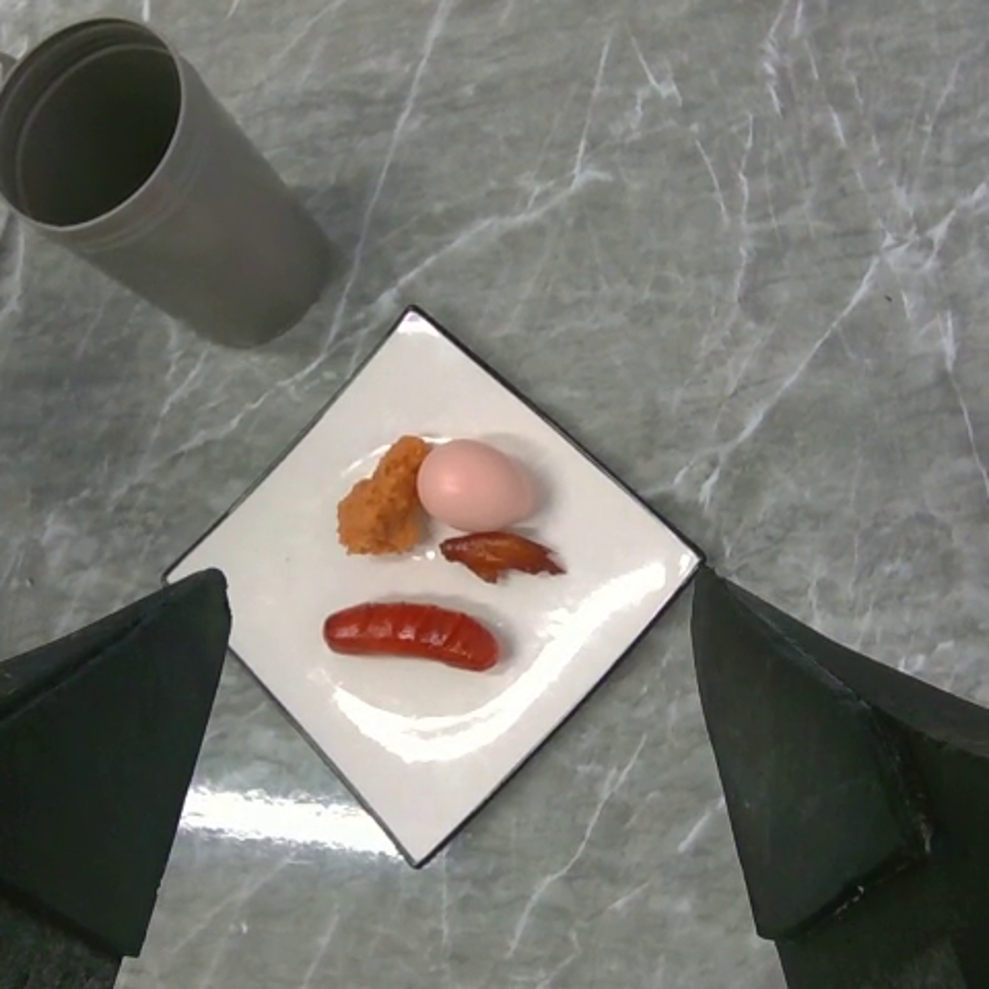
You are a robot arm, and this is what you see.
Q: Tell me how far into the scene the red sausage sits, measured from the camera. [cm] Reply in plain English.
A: Close to 41.8 centimetres.
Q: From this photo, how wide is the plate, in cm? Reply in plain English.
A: Close to 21.4 centimetres.
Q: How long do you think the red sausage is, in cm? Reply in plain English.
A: That's around 9.2 centimetres.
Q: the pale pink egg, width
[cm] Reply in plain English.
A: Close to 5.8 centimetres.
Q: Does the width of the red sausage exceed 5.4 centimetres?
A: Nope
